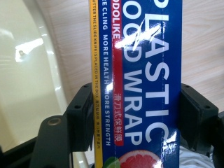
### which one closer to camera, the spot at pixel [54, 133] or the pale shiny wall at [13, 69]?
the spot at pixel [54, 133]

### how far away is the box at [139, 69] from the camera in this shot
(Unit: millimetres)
85 millimetres

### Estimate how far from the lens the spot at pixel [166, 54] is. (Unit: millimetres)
85 millimetres

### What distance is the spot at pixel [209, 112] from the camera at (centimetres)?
6.7 centimetres

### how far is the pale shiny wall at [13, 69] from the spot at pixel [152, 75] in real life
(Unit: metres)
0.308 metres

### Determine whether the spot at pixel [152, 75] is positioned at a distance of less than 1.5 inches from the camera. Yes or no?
no

